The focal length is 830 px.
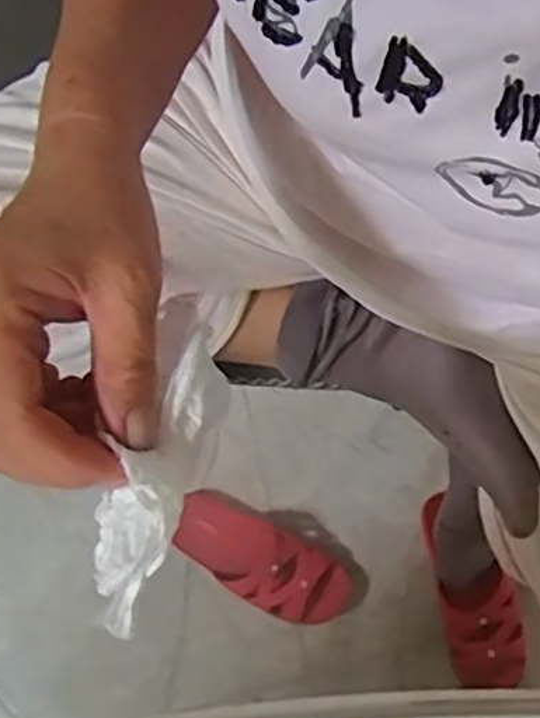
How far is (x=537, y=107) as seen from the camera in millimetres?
248

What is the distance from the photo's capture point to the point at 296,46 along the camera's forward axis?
26.4cm

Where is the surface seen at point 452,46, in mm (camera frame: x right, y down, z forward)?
(55, -95, 240)

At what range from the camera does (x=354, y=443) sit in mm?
1016

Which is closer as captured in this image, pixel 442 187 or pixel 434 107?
pixel 434 107

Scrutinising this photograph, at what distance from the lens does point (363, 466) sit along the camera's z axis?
3.337 feet

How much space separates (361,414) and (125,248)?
0.764 meters

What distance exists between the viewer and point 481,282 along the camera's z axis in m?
0.379

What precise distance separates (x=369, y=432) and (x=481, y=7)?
81.6cm

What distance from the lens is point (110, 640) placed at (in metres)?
1.034

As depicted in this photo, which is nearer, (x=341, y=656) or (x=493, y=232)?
(x=493, y=232)

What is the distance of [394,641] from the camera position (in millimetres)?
985

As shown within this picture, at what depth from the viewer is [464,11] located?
0.231 meters

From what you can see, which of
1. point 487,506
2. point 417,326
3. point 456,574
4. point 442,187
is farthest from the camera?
point 456,574

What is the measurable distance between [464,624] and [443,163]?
0.763 m

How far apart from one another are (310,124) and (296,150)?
0.080 meters

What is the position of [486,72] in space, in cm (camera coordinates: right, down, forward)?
(6.6, -8.8, 24.2)

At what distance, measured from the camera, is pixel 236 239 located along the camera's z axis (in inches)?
19.87

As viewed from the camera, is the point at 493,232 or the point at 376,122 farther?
the point at 493,232

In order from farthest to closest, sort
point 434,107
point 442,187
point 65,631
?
point 65,631 > point 442,187 > point 434,107

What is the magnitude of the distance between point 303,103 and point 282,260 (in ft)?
0.778

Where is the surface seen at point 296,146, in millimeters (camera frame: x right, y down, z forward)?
(12, -97, 367)
